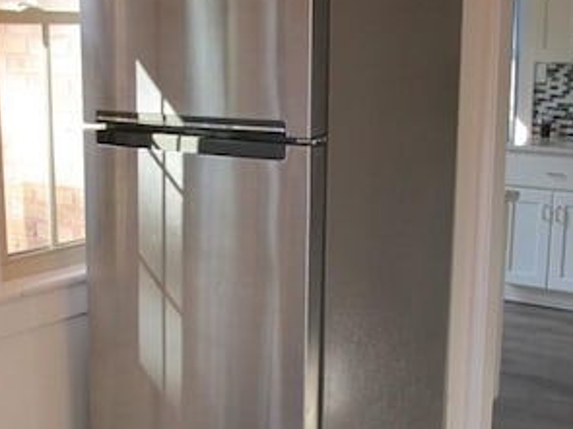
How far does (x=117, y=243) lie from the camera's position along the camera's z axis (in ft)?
7.89

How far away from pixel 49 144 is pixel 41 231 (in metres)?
0.23

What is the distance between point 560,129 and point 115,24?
3985 mm

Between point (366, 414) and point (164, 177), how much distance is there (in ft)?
2.42

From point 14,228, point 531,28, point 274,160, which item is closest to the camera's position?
point 274,160

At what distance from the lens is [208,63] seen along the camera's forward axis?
219 cm

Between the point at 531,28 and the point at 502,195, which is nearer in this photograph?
the point at 502,195

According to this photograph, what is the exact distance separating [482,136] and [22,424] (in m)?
1.44

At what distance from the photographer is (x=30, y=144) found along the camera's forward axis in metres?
2.54

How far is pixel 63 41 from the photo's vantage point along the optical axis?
2.61m

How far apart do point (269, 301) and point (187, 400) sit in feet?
1.16

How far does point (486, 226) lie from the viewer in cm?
280

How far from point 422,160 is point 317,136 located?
0.48 metres

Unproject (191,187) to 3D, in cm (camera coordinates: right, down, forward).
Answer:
(-21, -6, 225)

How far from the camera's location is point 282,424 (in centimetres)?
220

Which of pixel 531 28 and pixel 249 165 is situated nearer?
pixel 249 165

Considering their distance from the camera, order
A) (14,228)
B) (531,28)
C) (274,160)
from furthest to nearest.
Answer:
1. (531,28)
2. (14,228)
3. (274,160)

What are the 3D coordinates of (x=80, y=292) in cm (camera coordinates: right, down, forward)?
(-54, 20, 262)

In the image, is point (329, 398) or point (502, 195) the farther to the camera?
point (502, 195)

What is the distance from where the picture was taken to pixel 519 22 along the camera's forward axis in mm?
5816

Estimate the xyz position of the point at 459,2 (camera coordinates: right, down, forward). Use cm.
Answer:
(44, -54, 260)

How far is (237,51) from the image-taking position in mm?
2149

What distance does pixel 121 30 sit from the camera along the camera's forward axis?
233cm
